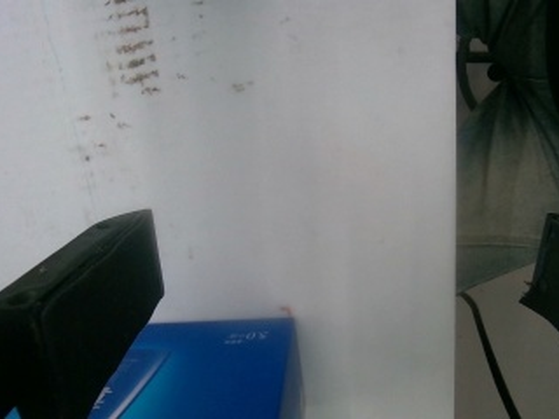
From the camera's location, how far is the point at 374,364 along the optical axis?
1.094 feet

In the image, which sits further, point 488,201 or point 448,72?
point 488,201

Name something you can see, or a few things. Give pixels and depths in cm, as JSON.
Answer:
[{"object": "box", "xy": [219, 367], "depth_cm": 27.2}]

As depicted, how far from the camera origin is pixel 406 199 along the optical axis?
11.66 inches

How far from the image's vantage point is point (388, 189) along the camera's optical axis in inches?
11.65

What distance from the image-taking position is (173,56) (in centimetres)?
29.1

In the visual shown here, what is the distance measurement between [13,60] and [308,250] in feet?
0.901

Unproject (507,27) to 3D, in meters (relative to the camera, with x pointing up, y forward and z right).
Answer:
(0.197, 0.388, 0.246)

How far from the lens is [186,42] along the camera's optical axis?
11.31 inches

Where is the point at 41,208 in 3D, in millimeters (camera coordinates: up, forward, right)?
(1, 333, -201)

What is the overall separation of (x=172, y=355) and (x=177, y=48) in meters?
0.233

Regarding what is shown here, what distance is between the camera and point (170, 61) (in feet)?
0.958

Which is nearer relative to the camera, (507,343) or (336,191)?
(336,191)

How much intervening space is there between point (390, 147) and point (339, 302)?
0.138 metres

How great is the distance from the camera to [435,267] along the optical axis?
1.006 ft

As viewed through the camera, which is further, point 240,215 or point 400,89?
point 240,215

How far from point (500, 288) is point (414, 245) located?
34.17 inches

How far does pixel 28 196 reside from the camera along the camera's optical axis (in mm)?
332
